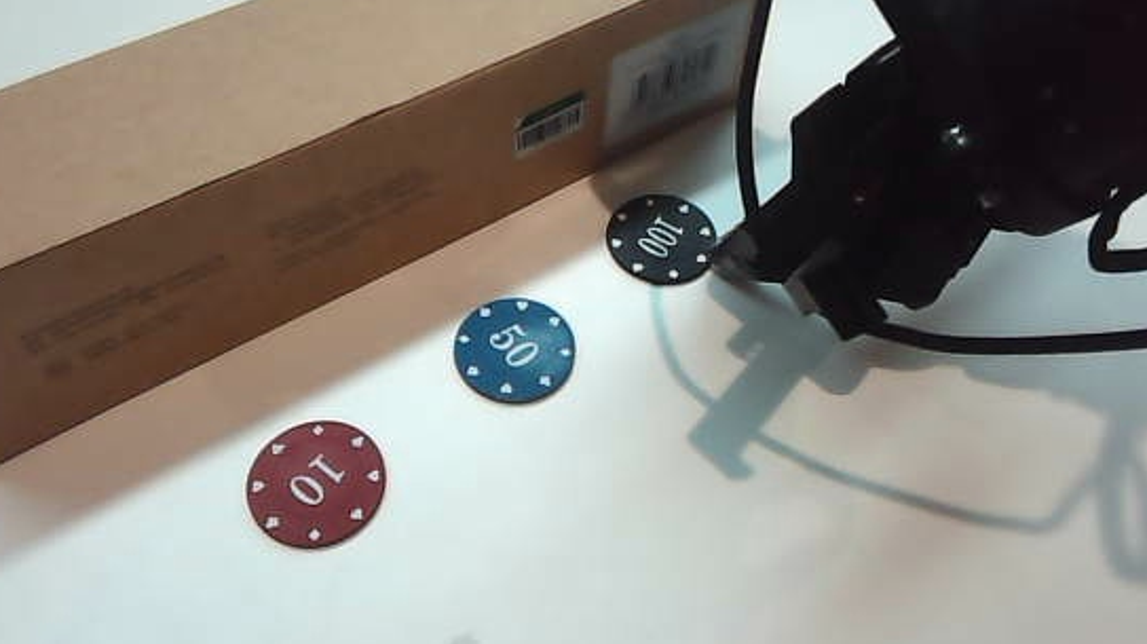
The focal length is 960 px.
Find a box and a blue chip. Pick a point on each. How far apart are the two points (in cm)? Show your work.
Box: pixel (96, 224), depth ~ 23.9 cm
Blue chip: pixel (514, 345), depth ~ 30.3 cm
Gap in the image plane ~ 10.5 cm
Depth gap = 30.3 - 23.9 = 6.4 cm
Total distance = sqrt(gap in the image plane**2 + depth gap**2) = sqrt(10.5**2 + 6.4**2) = 12.3 cm
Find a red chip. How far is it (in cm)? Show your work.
Location: (317, 478)
Edge pixels: (248, 485), (383, 485)
Size in pixels = 383 - 248 = 135 px
Real size ~ 3.8 cm
Depth = focal length * real size / size in pixels = 960 * 3.8 / 135 = 27.0 cm
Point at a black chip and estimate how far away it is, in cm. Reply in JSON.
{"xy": [660, 235], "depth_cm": 33.3}
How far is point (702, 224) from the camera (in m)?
0.337
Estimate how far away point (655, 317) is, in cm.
31.4
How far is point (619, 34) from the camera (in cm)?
30.6
